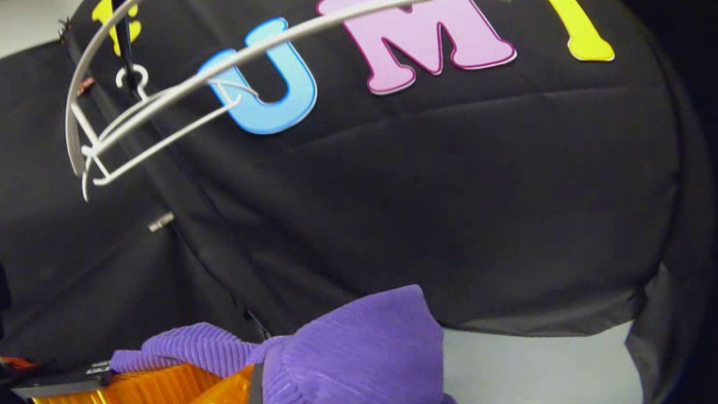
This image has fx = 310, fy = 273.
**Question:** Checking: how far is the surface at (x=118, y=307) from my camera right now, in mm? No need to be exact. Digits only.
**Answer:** 657

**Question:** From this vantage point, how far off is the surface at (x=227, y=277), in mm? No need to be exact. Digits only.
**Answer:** 913

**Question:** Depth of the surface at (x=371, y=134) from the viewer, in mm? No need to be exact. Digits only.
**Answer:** 620

